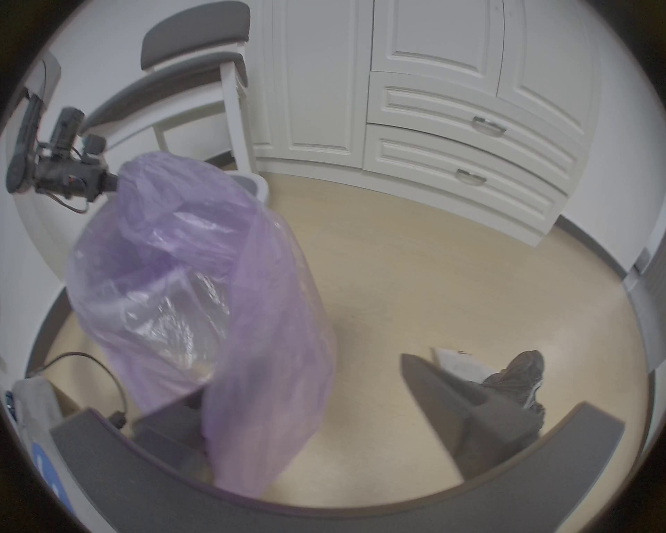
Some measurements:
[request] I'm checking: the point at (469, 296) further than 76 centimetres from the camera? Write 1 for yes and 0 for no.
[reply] 0
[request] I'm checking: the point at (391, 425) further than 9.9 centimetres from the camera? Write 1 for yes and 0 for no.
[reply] 1
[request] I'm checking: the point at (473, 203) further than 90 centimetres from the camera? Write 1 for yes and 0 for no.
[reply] 0
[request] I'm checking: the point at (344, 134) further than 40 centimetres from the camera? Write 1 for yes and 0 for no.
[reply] 1
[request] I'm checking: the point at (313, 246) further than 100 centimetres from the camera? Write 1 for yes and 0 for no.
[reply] 0
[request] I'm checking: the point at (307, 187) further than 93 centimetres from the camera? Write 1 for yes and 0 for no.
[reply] 0
